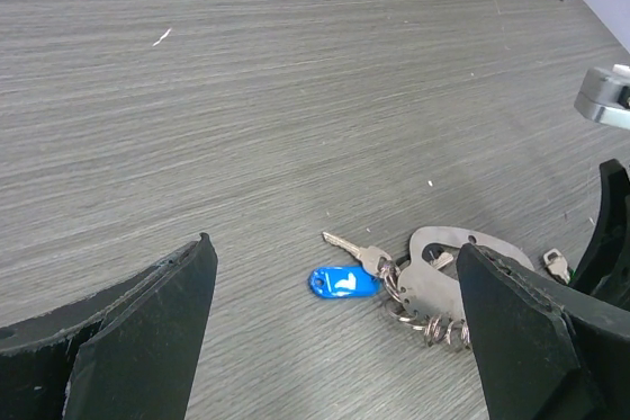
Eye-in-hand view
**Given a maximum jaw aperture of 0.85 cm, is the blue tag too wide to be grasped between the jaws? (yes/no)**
Yes.

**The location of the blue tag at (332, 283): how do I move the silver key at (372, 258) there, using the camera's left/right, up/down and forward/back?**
Left 2.7 cm, down 1.3 cm and back 2.6 cm.

